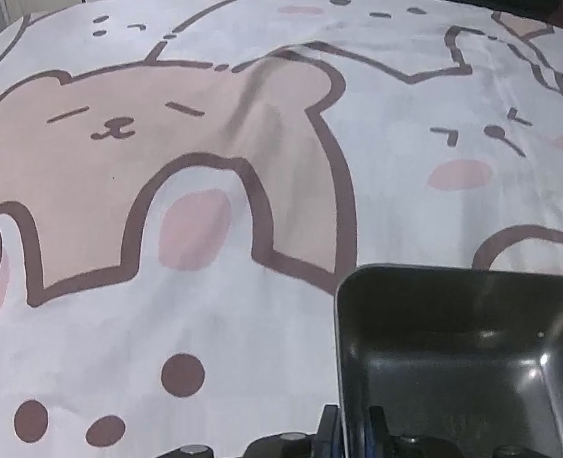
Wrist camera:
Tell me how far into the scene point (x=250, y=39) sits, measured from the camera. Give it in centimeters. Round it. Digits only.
41
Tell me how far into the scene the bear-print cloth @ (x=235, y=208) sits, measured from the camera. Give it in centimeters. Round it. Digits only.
27
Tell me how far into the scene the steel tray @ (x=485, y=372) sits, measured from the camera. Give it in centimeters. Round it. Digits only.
19
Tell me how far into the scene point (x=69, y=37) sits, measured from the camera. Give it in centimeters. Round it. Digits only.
45
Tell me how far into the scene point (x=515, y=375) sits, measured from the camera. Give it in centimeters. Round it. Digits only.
19
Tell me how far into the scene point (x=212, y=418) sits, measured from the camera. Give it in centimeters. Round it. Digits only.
19
